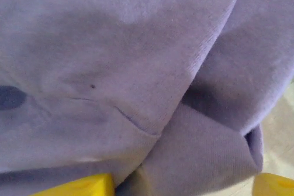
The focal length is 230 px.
Input: The shirt seen at column 132, row 57: lateral and vertical shift needed to align the TCP?
Output: left 1.6cm, up 5.2cm
